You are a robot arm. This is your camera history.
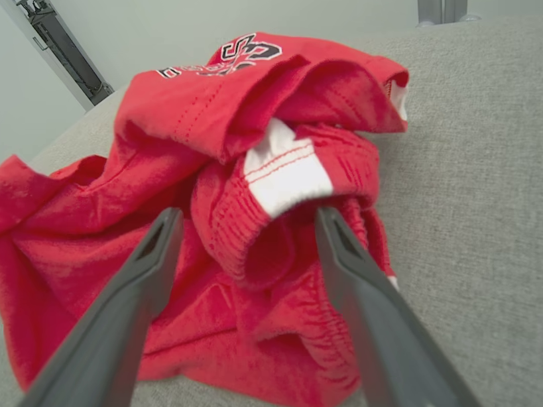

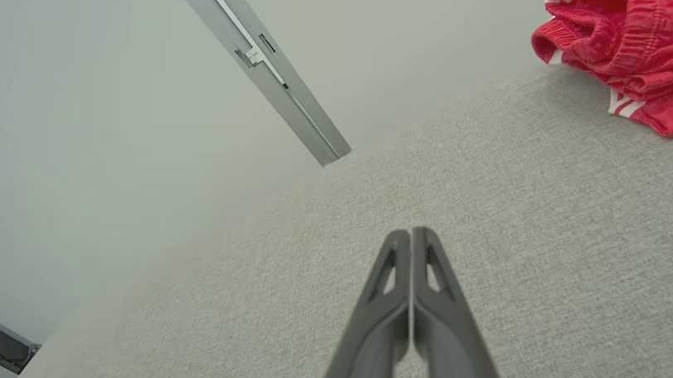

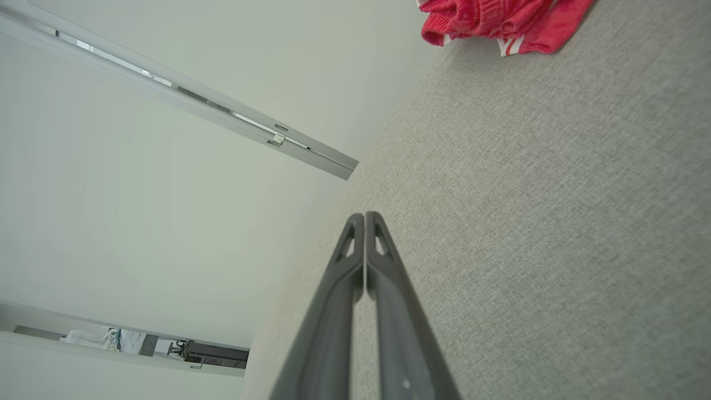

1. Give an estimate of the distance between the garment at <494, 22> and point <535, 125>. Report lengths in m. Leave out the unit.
0.083
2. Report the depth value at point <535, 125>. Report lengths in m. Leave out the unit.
0.177
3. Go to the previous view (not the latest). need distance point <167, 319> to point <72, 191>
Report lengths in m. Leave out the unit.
0.655
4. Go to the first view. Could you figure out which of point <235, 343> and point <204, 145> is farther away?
point <235, 343>
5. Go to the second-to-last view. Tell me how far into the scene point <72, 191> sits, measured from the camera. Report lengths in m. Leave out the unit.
0.925
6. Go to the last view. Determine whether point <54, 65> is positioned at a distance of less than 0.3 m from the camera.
No.
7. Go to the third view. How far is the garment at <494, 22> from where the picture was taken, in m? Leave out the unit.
0.194
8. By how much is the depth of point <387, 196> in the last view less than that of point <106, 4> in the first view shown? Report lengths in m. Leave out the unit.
0.509
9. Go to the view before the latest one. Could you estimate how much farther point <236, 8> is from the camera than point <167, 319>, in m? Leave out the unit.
0.307
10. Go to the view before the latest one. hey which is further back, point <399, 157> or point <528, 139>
point <399, 157>
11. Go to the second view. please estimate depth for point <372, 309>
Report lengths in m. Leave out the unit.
0.079
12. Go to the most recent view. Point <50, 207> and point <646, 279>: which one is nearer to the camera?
point <646, 279>
